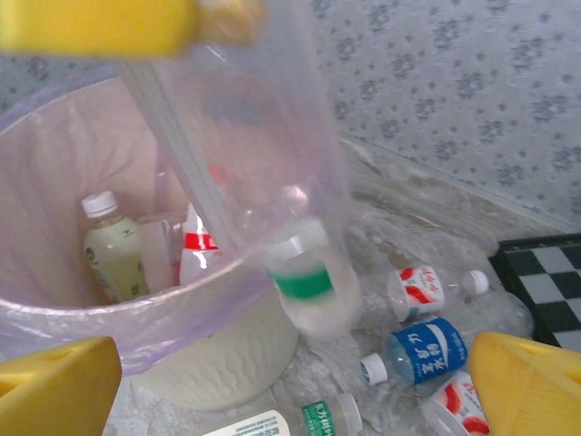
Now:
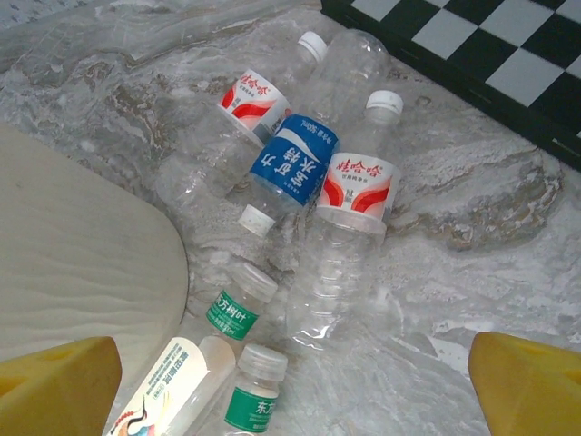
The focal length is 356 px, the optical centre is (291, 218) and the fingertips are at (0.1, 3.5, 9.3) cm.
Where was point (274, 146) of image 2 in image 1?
[423, 333]
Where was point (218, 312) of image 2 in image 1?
[314, 416]
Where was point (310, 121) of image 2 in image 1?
[458, 336]
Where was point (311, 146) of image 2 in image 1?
[449, 353]
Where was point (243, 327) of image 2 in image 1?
out of view
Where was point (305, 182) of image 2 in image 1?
[429, 373]
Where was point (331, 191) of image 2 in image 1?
[451, 397]
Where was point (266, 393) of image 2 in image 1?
out of view
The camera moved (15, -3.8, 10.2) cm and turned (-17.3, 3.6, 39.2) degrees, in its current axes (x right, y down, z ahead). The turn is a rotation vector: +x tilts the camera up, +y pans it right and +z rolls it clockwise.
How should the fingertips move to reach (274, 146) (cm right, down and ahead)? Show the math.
Match in image 1: (423, 333)
Lens distortion: small
Corrected for the turn = (423, 333) rotated by (17.3, -3.6, -39.2) degrees = (404, 132)
Shift in x = 404 − 274 = 130 px
Pixels from centre = 404 − 291 = 113 px
Depth = (focal length × move right − pixels from centre × move ahead) / shift = (356 × 15 − 113 × 10.2) / 130 = (5340 − 1152.6) / 130 = 4187.4 / 130 = 32.2 cm
Right of the camera = (x − centre x) × depth / focal length = (274 − 291) × 32.2 / 356 = -1.5 cm
Down from the camera = (y − centre y) × depth / focal length = (146 − 218) × 32.2 / 356 = -6.5 cm
Offset = (right, down, depth) − fingertips = (-1.5, -6.5, 32.2) − (0.1, 3.5, 9.3) = (-1.6, -10.0, 22.9) cm
Between the fingers? no
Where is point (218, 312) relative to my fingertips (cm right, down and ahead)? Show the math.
Match in image 1: (314, 416)
Lens distortion: small
Corrected for the turn = (314, 416) rotated by (17.3, -3.6, -39.2) degrees = (366, 254)
Shift in x = 366 − 218 = 148 px
Pixels from centre = 366 − 291 = 75 px
Depth = (focal length × move right − pixels from centre × move ahead) / shift = (356 × 15 − 75 × 10.2) / 148 = (5340 − 765) / 148 = 4575 / 148 = 30.9 cm
Right of the camera = (x − centre x) × depth / focal length = (218 − 291) × 30.9 / 356 = -6.3 cm
Down from the camera = (y − centre y) × depth / focal length = (312 − 218) × 30.9 / 356 = 8.2 cm
Offset = (right, down, depth) − fingertips = (-6.3, 8.2, 30.9) − (0.1, 3.5, 9.3) = (-6.4, 4.7, 21.6) cm
Between the fingers? no
